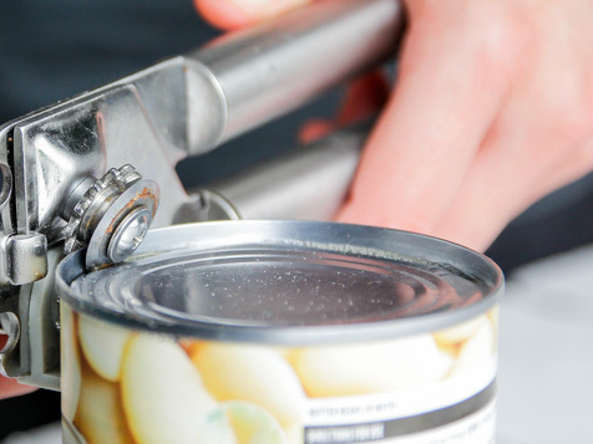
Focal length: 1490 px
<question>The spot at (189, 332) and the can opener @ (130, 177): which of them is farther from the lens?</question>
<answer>Farther: the can opener @ (130, 177)</answer>
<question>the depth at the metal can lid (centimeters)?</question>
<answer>It's 25 cm away.</answer>
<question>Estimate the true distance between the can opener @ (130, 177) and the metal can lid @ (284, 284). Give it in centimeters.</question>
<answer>Approximately 3 cm.</answer>
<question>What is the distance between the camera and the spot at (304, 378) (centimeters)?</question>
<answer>Around 21 cm.</answer>
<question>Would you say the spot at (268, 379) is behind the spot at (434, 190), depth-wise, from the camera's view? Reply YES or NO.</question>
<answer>NO</answer>
